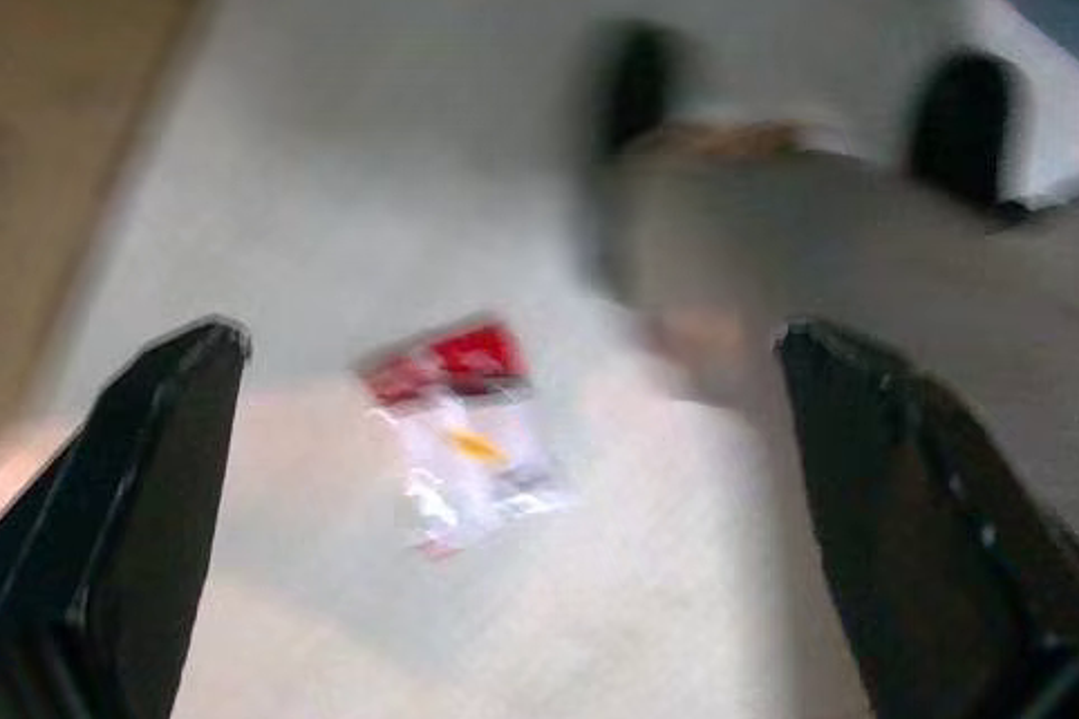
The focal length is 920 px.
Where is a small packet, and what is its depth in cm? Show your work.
Location: (451, 390)
Endpoints: (403, 456), (530, 414)
Size in the image = sqrt((530 - 403)**2 + (456 - 414)**2) = 134 px
True size ~ 9.9 cm
Distance = focal length * true size / size in the image = 920 * 9.9 / 134 = 68.0 cm
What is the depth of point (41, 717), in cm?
6.9
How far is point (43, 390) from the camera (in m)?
0.661
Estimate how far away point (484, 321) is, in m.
0.649
